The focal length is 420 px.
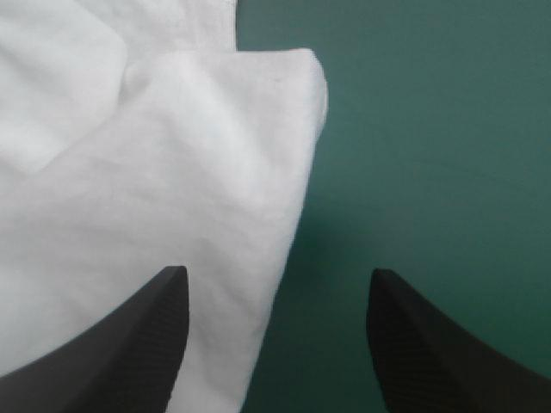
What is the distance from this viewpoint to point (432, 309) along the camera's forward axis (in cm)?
9.6

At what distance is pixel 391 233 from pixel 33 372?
5.03 inches

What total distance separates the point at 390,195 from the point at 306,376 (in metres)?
0.077

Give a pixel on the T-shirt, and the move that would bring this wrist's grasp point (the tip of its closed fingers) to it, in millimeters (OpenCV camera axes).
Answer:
(154, 189), offset (-45, -31, 31)

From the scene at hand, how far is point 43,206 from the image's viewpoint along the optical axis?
5.68 inches

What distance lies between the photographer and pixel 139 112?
0.152 metres

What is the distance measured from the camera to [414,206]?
16.5 cm

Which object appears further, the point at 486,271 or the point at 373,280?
the point at 486,271

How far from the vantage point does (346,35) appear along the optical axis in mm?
159

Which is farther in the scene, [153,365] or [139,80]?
[139,80]

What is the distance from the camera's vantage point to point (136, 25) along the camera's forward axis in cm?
15.1

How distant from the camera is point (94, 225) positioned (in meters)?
0.150

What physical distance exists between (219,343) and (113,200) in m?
0.066

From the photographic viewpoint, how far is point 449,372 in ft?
0.236

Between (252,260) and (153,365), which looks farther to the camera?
(252,260)

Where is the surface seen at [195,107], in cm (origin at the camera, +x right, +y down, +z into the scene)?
(-2.9, -2.8, 15.4)

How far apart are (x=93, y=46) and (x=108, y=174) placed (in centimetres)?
4.5

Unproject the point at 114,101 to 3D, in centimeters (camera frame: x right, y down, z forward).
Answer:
(-5.7, -3.0, 15.1)
